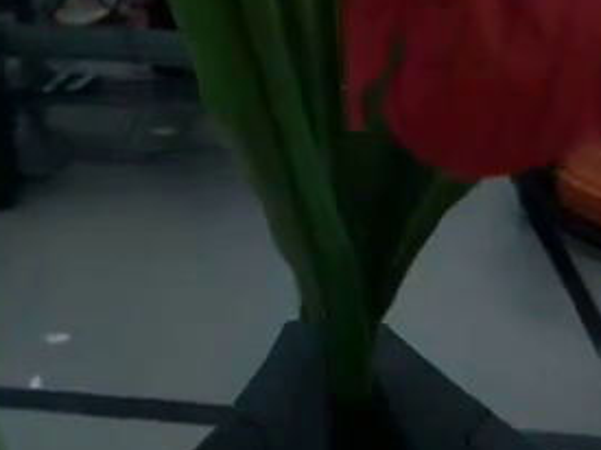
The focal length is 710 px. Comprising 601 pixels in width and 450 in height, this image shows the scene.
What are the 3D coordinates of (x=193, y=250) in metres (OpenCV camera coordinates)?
(-0.354, 0.083, 2.337)

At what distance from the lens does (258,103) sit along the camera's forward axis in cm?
8.0

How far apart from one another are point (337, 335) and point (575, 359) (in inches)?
81.68

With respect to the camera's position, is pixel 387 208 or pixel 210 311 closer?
pixel 387 208

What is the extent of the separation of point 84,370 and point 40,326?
23.5cm

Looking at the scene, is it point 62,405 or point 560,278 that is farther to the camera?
point 560,278

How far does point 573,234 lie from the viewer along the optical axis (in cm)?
263.2

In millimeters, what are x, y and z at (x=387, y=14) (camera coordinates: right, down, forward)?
(9, -22, 75)

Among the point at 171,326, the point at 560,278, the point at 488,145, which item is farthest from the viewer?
the point at 560,278

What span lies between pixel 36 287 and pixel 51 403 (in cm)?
51.9

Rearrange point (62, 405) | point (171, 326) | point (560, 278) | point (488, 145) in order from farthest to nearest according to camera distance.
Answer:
1. point (560, 278)
2. point (171, 326)
3. point (62, 405)
4. point (488, 145)

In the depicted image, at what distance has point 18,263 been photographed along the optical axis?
7.205 ft

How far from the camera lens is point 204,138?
3.168 metres

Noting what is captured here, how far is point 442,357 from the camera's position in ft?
6.395

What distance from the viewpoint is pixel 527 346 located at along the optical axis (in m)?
2.024

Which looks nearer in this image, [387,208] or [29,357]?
[387,208]

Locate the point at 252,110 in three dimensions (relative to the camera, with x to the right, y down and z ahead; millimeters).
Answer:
(-5, -13, 80)

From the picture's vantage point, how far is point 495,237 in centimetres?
260.7

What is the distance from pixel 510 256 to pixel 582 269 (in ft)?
0.779

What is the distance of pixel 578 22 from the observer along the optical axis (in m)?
0.071

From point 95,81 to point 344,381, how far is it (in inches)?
133.13

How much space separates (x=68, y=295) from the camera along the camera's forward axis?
2.061 m

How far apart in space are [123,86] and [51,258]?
1.317 metres
